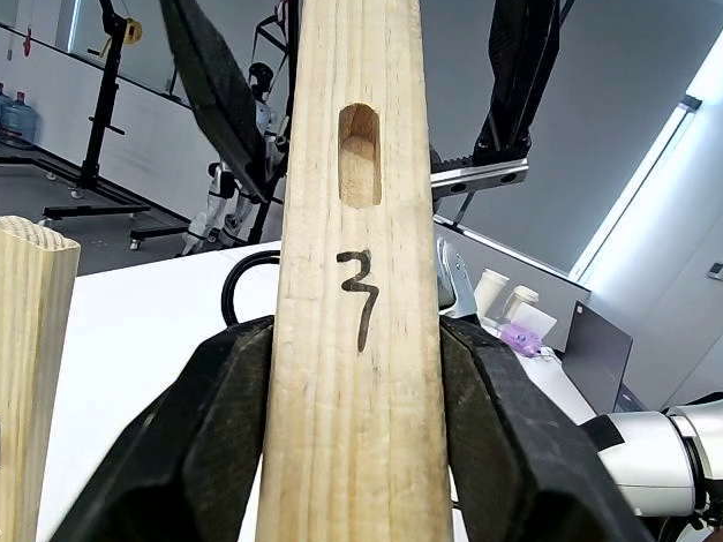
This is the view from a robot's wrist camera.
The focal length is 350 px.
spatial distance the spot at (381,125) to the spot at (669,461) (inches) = 11
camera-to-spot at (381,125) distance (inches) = 4
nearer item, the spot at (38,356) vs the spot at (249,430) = spot at (249,430)
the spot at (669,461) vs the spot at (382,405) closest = spot at (382,405)
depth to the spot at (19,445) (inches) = 7
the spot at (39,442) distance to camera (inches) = 7
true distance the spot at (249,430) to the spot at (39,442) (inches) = 8
